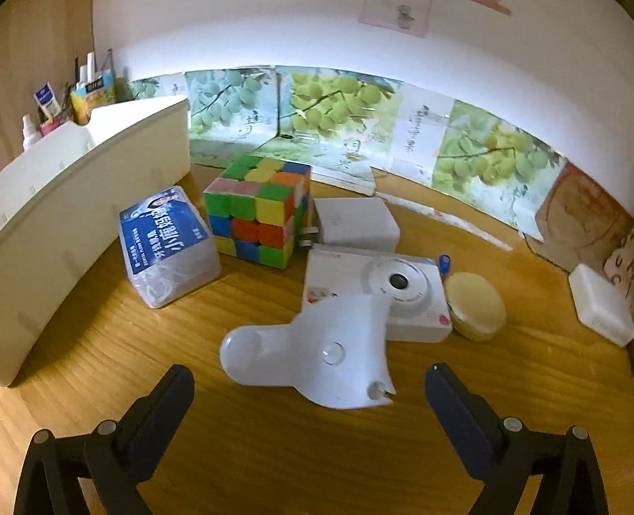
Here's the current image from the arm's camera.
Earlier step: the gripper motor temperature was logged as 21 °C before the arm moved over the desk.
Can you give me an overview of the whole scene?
Small objects are grouped on a wooden surface, with a smooth white plastic piece nearest the gripper and a camera and a colourful puzzle cube behind it. A cream-coloured bin stands on the left, and pictures of green leaves line the back. The dark fingers of the gripper come in from the bottom of the view.

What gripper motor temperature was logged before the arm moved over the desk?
The gripper motor temperature was logged as 21 °C.

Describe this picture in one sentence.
A wide-angle view shows a two-fingered gripper over a wooden desk holding a puzzle cube, a white camera, a white plastic piece and other small items.

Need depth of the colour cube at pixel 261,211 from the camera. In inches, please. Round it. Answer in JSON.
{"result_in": 6}

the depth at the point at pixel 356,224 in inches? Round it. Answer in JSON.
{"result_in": 7}

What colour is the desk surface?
Warm wood brown

